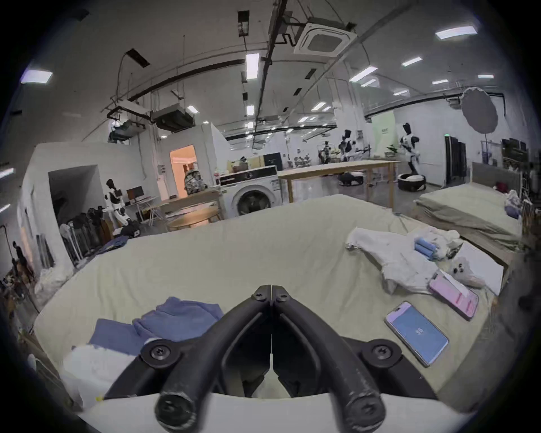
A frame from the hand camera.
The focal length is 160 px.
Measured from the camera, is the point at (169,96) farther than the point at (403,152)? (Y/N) Y.
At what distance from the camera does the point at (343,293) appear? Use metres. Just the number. 0.3
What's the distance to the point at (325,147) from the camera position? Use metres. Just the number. 6.3
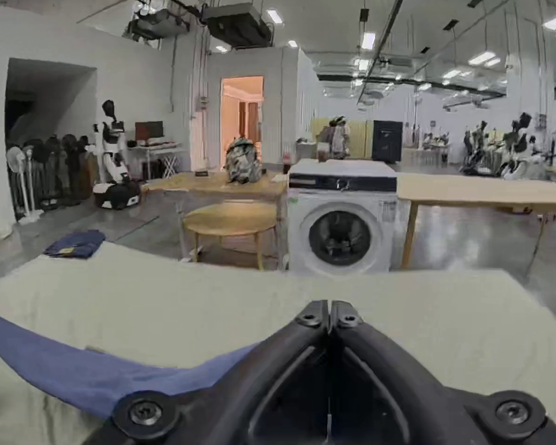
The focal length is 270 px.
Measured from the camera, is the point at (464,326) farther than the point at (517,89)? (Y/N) N.
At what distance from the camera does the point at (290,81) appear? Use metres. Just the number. 5.7
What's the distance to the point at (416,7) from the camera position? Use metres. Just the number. 5.4
